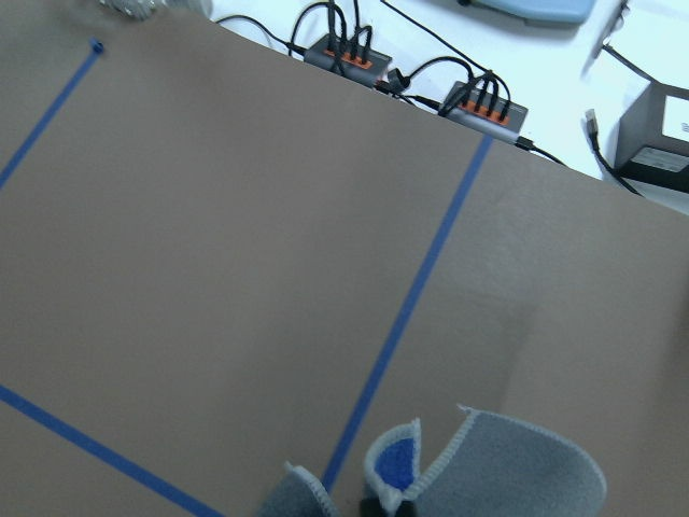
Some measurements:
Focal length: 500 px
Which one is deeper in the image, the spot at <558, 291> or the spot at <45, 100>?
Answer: the spot at <45, 100>
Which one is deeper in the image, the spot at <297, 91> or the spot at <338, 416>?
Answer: the spot at <297, 91>
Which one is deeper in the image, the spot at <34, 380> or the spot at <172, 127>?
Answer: the spot at <172, 127>
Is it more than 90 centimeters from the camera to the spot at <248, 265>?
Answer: no
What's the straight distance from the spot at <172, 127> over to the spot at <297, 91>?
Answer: 12.8 centimeters
